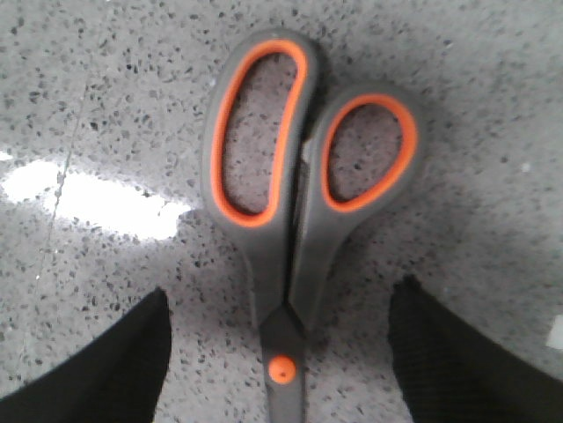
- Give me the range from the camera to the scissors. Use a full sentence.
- The photo places the scissors at a depth of 0.159 meters.
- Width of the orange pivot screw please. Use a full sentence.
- The breadth of the orange pivot screw is about 0.010 meters.
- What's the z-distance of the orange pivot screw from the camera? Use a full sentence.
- The range from the camera to the orange pivot screw is 0.161 meters.
